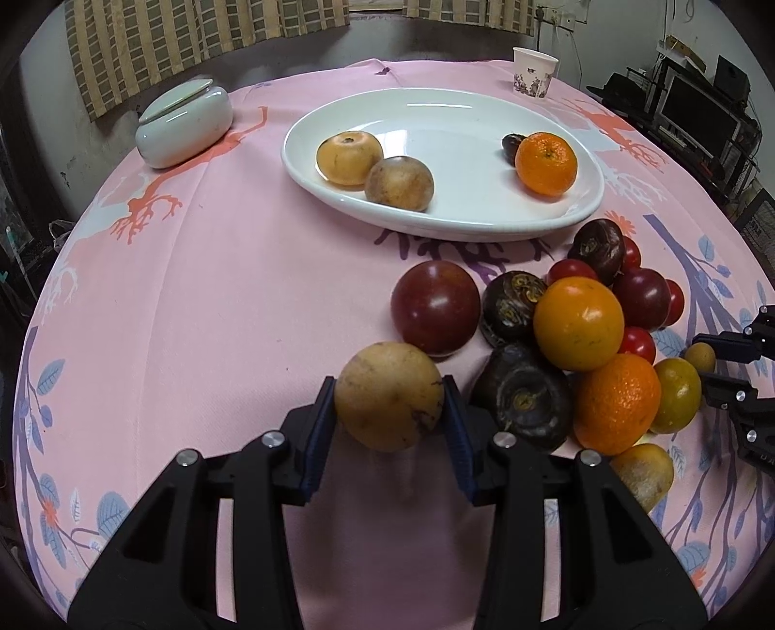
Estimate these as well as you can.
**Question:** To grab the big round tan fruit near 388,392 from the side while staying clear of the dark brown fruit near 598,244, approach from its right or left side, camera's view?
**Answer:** left

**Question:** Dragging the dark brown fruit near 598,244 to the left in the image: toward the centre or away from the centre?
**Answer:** toward the centre

